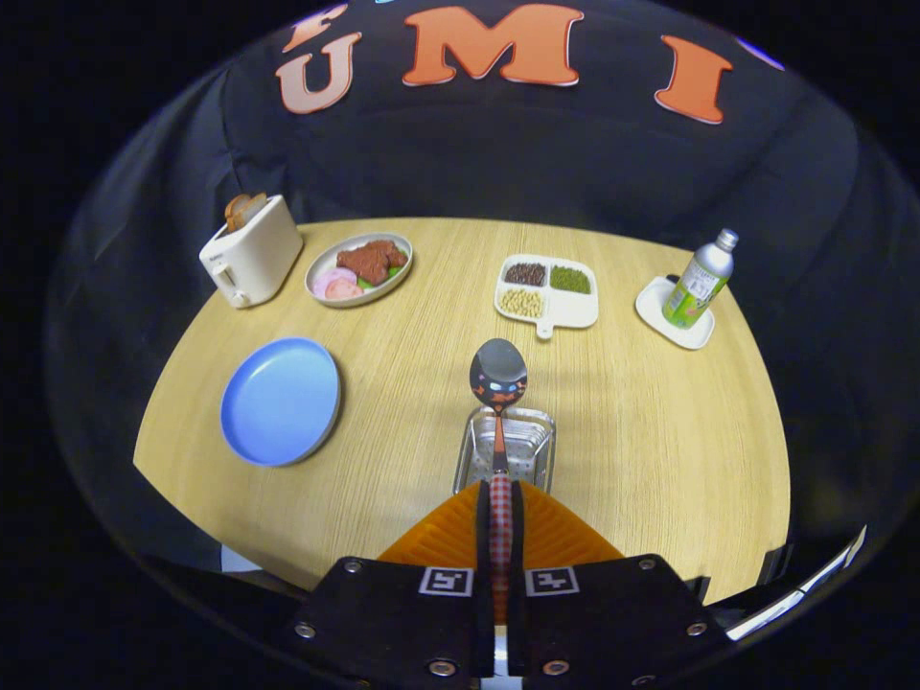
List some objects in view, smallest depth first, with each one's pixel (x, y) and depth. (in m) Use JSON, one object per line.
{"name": "green white bottle", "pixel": [710, 267], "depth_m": 0.313}
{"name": "blue plate", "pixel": [277, 408], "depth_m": 0.333}
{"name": "white toaster", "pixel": [248, 264], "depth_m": 0.372}
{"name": "white divided plate", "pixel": [562, 309], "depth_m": 0.434}
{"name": "white divided plate", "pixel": [650, 302], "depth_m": 0.453}
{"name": "brown meat", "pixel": [371, 265], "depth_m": 0.472}

